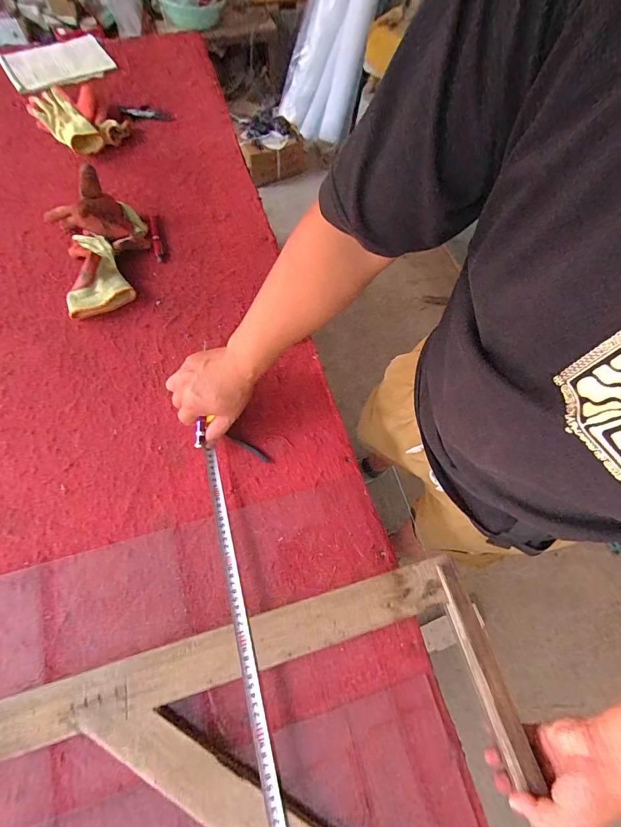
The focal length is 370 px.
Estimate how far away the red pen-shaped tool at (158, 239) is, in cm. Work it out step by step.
Edges: (152, 215), (163, 263)
Real size across the view: about 10.6 cm
Size in the image = sqrt((163 - 152)^2 + (263 - 215)^2) = 49 px
Distance = focal length * real size / size in the image = 370 * 10.6 / 49 = 80.0 cm
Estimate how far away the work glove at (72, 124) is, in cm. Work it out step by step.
Edges: (52, 87), (115, 147)
Real size across the view: about 22.6 cm
Size in the image = sqrt((115 - 52)^2 + (147 - 87)^2) = 87 px
Distance = focal length * real size / size in the image = 370 * 22.6 / 87 = 96.1 cm
